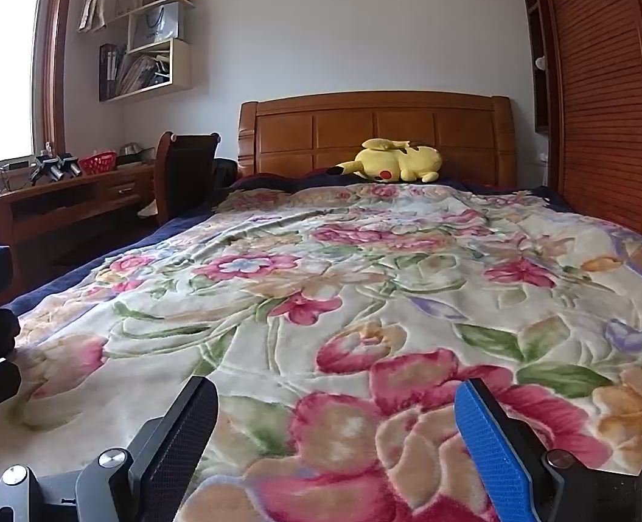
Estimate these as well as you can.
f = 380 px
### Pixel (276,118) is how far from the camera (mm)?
About 1765 mm from the camera.

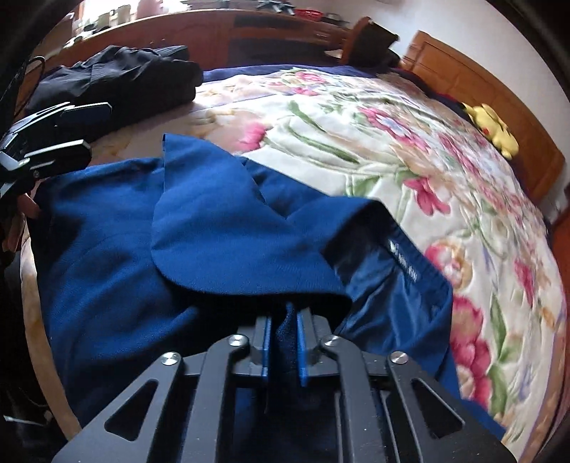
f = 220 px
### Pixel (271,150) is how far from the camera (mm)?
About 250 mm from the camera.

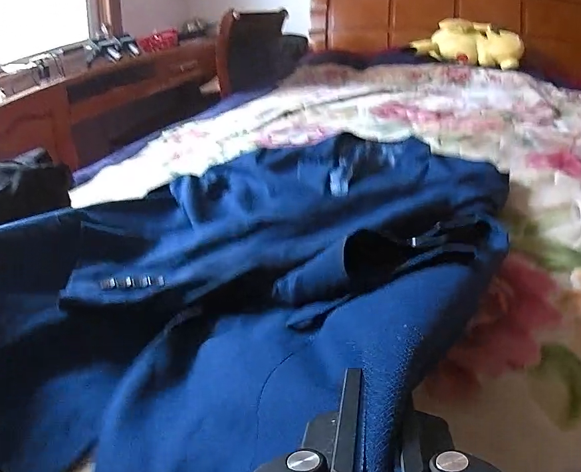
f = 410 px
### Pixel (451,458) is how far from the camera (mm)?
About 69 mm from the camera.

